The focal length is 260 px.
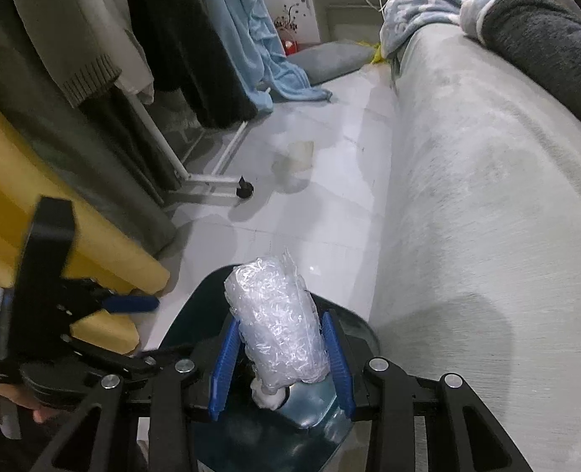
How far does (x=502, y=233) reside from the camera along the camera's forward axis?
0.349ft

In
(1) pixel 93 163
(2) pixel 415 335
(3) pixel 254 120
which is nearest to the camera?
(2) pixel 415 335

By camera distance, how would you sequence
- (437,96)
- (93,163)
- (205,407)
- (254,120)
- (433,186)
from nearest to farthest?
(205,407), (433,186), (437,96), (93,163), (254,120)

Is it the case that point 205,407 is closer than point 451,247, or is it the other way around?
point 205,407

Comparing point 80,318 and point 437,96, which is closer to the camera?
point 80,318

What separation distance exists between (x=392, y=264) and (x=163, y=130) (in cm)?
67.1

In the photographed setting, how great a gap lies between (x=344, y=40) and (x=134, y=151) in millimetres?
1255

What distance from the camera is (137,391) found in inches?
2.40

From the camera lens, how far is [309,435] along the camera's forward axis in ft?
1.226

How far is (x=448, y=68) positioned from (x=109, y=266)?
0.732m

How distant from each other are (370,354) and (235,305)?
0.062 m

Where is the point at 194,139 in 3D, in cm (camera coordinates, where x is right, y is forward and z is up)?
(-34.8, 85.8, 36.0)

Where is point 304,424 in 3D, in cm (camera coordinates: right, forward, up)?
(3.0, 39.4, -35.6)

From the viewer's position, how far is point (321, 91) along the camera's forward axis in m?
0.930

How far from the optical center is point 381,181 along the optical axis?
66.8 cm

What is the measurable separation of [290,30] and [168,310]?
147.9cm

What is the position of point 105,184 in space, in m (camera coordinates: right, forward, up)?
(-0.416, 0.464, 0.122)

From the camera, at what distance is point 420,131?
242 mm

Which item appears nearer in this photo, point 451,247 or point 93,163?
point 451,247

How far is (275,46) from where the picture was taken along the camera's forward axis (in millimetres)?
887

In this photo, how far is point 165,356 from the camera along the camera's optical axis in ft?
0.495

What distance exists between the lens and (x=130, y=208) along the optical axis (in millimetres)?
552

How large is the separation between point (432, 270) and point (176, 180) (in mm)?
760
